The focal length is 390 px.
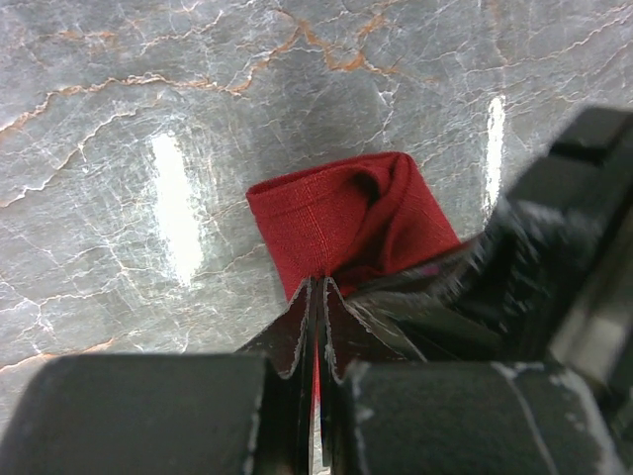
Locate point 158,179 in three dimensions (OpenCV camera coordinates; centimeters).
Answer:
(-6.9, -2.5, 16.4)

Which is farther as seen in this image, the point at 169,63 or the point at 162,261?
the point at 162,261

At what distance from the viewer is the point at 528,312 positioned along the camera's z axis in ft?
0.241

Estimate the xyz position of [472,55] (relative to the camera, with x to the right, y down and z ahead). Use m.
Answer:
(0.066, -0.081, 0.170)

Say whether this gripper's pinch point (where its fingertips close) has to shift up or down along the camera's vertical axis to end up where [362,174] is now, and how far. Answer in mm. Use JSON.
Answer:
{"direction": "up", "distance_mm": 44}

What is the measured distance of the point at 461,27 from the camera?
0.166m

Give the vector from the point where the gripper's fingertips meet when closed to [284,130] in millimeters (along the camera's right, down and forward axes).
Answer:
(-15, -65, 17)

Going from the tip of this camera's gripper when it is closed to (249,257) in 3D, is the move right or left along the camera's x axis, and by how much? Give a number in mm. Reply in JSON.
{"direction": "left", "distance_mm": 32}

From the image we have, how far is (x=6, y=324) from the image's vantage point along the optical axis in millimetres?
171

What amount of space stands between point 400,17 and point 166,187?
12.2cm

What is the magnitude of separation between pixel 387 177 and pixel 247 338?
0.341ft

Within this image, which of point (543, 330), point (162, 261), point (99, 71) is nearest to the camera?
point (543, 330)

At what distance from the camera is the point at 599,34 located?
0.581ft

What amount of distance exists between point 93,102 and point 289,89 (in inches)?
3.05

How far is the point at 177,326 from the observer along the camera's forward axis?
0.609 ft

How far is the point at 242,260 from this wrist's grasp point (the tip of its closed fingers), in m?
0.048

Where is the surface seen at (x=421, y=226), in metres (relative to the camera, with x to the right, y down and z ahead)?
(0.043, -0.006, 0.168)

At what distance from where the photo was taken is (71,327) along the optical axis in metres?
0.177

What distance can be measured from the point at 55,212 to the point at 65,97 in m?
0.047

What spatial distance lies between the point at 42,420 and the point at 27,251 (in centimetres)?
16.9

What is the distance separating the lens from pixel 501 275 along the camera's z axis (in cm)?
7.9

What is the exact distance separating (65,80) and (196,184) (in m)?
0.061

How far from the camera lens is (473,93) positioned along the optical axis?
175 mm

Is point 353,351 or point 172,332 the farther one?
point 172,332

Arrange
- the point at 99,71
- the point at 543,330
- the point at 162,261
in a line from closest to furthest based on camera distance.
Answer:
the point at 543,330 < the point at 99,71 < the point at 162,261

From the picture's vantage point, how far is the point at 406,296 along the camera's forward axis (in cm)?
11.9
